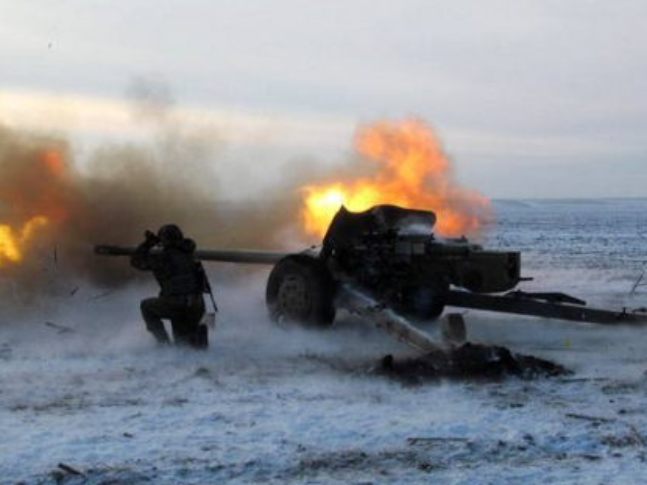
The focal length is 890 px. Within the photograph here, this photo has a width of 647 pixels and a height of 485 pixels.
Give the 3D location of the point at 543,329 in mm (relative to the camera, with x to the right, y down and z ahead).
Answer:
(2834, 1130, 11698)

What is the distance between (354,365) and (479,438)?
9.07 ft

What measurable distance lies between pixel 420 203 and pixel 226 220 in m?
4.39

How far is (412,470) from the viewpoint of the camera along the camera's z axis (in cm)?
549

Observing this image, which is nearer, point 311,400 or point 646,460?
point 646,460

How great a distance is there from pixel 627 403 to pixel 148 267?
16.8 feet

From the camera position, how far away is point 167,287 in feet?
31.3

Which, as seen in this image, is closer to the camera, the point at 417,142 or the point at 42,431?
the point at 42,431

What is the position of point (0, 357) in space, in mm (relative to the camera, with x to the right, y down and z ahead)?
(-3331, 1192, 8989)

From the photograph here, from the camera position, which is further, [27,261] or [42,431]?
[27,261]

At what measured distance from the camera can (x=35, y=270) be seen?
41.0 ft

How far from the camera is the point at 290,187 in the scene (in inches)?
653

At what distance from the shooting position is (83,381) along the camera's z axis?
26.1ft

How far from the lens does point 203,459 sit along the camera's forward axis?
560cm

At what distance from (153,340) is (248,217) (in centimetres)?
719

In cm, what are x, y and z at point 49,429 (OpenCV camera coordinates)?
(-196, 134, 624)

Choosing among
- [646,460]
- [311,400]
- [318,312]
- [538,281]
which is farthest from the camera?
[538,281]

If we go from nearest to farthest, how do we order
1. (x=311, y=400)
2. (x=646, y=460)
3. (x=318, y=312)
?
(x=646, y=460) → (x=311, y=400) → (x=318, y=312)

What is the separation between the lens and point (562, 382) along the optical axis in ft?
26.2

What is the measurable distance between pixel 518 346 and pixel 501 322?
214cm

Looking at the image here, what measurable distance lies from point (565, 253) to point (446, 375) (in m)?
21.1

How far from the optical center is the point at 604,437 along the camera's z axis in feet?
20.4

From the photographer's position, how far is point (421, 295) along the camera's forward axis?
36.2 feet
